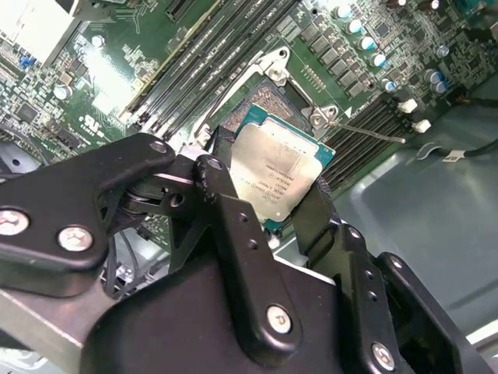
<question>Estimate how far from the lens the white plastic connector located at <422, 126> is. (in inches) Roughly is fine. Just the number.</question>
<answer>9</answer>
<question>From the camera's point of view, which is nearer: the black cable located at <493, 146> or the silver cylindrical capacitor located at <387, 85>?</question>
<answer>black cable</answer>
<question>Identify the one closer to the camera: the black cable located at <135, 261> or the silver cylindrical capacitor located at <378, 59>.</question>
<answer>silver cylindrical capacitor</answer>
